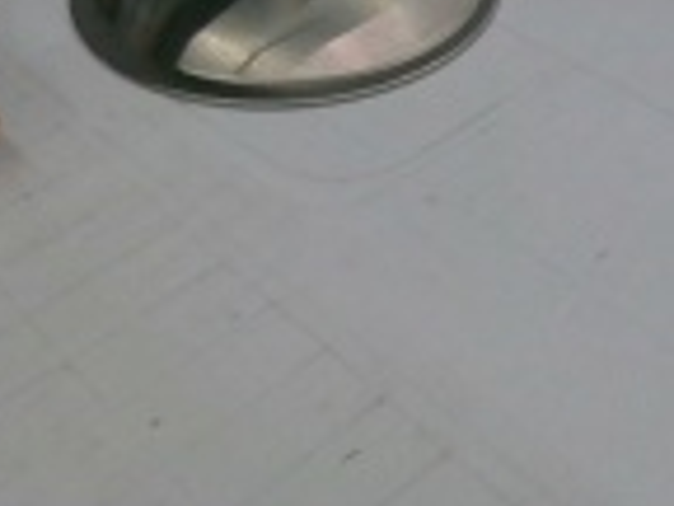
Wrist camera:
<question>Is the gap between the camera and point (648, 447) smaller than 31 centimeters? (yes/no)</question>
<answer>Yes.</answer>
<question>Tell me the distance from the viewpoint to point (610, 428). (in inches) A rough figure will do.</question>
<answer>9</answer>
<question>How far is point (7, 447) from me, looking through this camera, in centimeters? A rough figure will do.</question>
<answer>22</answer>
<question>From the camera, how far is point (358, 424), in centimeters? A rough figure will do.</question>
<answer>23</answer>
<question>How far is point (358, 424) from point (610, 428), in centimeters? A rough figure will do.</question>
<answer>6</answer>
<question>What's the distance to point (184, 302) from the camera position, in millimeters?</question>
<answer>251</answer>
